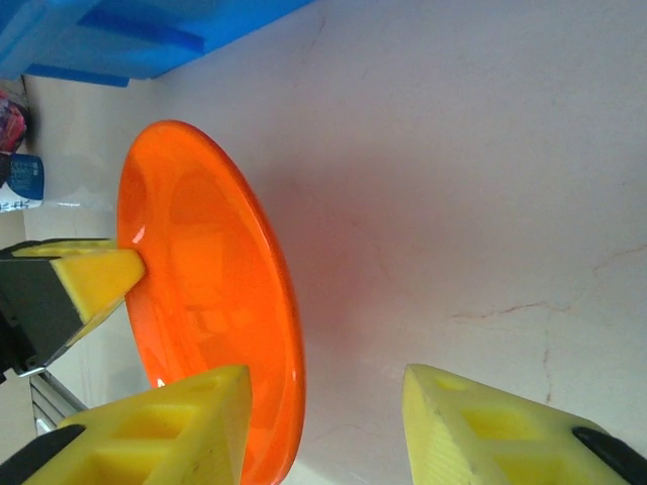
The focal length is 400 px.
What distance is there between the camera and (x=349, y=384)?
0.676 ft

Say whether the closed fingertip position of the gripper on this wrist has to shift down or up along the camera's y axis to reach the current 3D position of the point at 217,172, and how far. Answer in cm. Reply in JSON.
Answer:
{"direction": "up", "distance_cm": 5.5}

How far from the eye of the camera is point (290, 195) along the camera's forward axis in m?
0.217

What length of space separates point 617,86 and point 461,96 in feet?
0.160

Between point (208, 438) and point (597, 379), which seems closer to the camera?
point (208, 438)

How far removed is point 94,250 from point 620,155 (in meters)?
0.230

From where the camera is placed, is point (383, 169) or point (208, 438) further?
point (383, 169)

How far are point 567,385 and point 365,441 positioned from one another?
4.10 inches

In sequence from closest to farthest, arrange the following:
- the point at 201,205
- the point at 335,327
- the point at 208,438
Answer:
the point at 208,438 → the point at 201,205 → the point at 335,327

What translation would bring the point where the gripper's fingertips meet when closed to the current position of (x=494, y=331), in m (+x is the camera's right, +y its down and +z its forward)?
(0.066, 0.001, 0.061)

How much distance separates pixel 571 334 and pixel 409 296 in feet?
0.206

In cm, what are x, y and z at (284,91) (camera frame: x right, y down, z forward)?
(-2.0, -8.0, 21.1)

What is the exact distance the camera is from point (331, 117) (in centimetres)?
19.3

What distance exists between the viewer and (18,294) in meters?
0.192

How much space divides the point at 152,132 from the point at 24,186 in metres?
0.421

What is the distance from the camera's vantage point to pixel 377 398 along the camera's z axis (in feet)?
0.641

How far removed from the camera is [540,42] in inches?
5.23

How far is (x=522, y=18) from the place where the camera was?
136 millimetres

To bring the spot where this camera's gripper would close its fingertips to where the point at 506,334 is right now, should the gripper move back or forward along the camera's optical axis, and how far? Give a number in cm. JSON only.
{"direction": "forward", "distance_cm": 5.8}

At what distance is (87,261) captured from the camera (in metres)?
0.195

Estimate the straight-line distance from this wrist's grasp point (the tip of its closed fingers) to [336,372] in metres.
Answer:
0.122

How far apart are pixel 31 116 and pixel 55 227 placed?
0.140 meters

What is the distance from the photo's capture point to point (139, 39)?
20.1 cm

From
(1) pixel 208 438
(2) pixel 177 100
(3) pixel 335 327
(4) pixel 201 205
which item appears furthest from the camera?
(2) pixel 177 100

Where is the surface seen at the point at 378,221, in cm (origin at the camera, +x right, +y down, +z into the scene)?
(2.6, -0.9, 18.2)

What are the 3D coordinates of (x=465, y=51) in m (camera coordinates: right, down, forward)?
(0.054, -0.072, 0.149)

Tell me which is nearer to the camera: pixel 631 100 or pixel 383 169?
pixel 631 100
